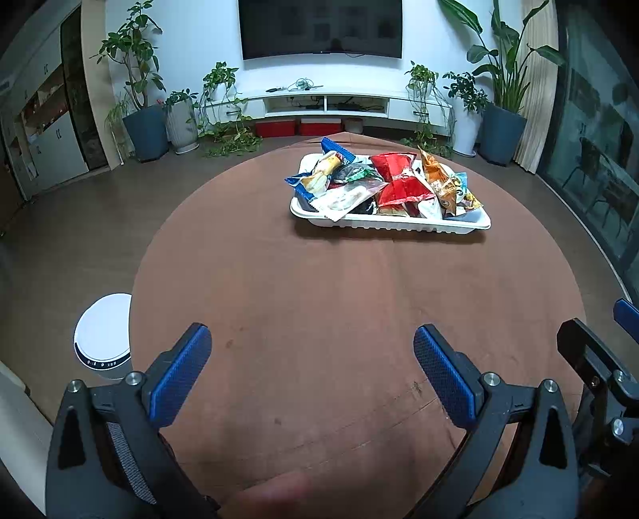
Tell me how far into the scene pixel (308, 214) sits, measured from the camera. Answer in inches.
11.9 inches
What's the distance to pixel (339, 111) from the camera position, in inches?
67.9 inches
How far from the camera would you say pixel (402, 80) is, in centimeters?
163.5 centimeters
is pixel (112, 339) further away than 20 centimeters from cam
yes
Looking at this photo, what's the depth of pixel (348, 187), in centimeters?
31.8 centimeters
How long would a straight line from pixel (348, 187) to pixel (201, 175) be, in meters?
1.500 meters
